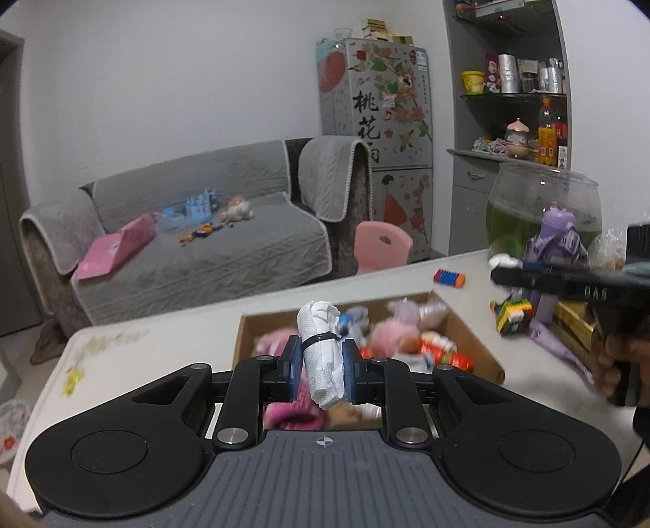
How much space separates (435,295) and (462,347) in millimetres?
109

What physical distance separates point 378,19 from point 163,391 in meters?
2.269

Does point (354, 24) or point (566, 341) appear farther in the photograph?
point (354, 24)

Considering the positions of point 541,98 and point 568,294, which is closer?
point 568,294

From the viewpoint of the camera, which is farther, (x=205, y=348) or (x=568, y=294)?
(x=205, y=348)

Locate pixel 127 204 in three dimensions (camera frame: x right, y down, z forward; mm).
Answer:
(-1077, -399, 1385)

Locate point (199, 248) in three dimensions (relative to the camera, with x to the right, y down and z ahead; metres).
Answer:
(-0.507, -0.116, 1.165)

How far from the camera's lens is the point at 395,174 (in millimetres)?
1487

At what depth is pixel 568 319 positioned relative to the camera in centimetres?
37.3

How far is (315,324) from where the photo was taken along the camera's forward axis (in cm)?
14.9

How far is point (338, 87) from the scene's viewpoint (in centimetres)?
134.8

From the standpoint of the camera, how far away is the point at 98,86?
112.8 centimetres

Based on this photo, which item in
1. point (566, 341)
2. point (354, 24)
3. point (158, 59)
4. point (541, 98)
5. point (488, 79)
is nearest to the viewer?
point (566, 341)

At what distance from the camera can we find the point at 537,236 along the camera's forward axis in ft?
1.397

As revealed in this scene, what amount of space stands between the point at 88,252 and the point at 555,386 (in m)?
1.637

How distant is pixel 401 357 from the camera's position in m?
0.362

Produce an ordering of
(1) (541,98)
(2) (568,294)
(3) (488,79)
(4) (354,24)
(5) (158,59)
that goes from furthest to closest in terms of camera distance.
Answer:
(4) (354,24) > (5) (158,59) > (3) (488,79) > (1) (541,98) > (2) (568,294)

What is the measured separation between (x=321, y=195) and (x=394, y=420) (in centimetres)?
125.2

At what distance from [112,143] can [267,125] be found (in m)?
0.947

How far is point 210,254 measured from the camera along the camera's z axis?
3.748 ft

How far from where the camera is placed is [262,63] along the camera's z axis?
1.447 meters

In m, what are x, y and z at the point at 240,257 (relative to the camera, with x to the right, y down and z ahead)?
(-0.330, -0.077, 1.172)

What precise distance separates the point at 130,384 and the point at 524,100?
5.583ft
